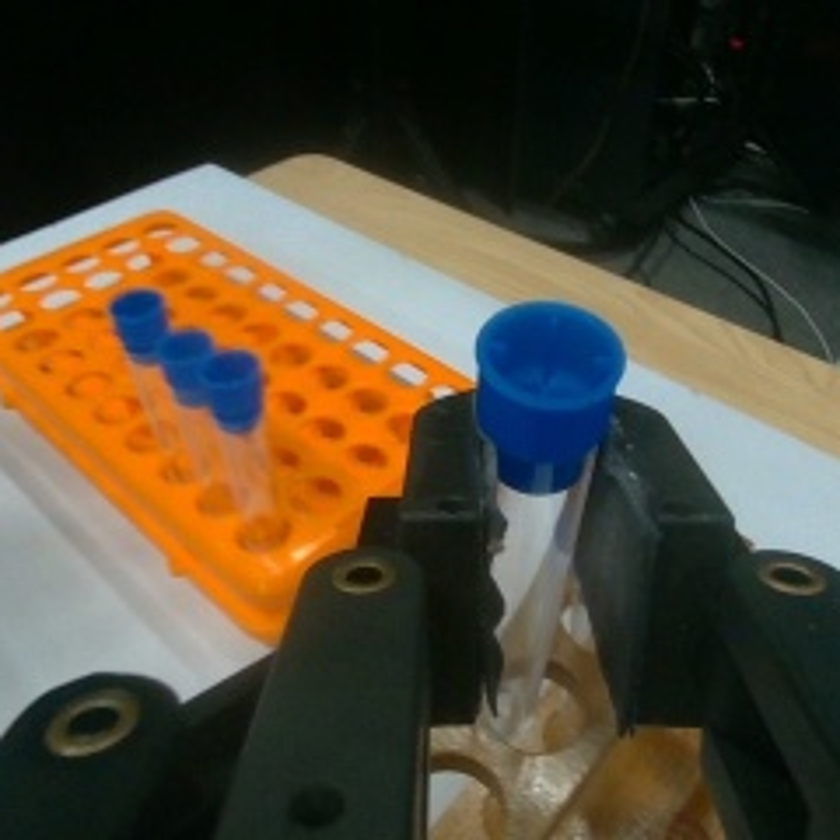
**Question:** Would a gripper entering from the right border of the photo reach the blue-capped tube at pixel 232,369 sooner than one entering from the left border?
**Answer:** no

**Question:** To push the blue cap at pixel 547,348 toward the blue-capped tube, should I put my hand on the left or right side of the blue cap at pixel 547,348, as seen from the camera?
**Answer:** right

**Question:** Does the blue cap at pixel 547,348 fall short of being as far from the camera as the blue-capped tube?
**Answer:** yes

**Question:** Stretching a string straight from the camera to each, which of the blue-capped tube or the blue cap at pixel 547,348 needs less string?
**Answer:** the blue cap

